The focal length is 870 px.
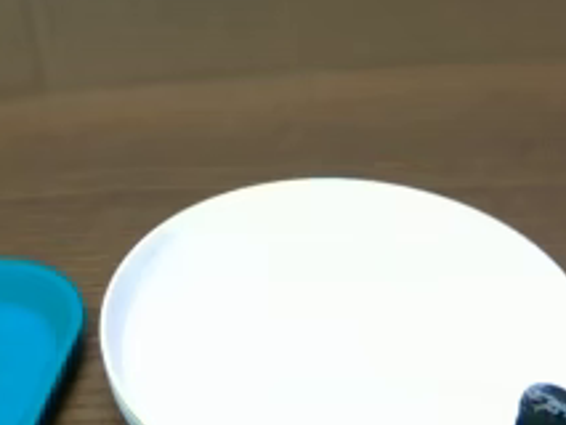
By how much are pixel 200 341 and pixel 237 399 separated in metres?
0.033

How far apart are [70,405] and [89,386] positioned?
1.2 centimetres

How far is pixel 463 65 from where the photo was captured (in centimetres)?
61.2

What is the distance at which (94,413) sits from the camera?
34.8cm

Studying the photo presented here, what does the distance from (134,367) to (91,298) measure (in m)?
0.077

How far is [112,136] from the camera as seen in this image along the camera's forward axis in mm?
552

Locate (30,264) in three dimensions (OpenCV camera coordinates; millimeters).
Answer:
(-121, 26, 408)

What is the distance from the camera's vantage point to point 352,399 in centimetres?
34.6

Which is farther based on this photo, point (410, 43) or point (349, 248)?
point (410, 43)

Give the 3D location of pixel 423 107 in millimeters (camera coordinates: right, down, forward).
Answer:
(84, -66, 561)

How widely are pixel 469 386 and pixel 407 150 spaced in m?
0.199

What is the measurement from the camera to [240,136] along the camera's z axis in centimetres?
54.3

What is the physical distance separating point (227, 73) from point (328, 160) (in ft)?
0.478

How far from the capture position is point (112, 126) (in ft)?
1.846

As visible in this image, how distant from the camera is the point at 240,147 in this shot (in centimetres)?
53.3

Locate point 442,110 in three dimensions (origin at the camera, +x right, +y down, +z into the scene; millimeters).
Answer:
(95, -64, 560)

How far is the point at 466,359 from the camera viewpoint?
35.8 cm

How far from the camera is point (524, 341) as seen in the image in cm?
35.7

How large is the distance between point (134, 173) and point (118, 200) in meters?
0.031
